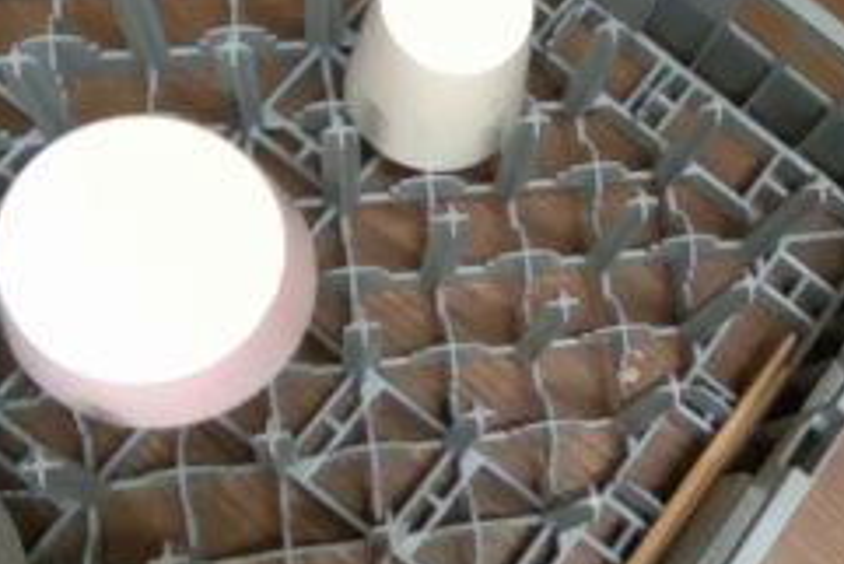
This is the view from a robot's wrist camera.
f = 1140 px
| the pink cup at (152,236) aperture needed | 11 centimeters |
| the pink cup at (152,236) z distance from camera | 40 centimeters |
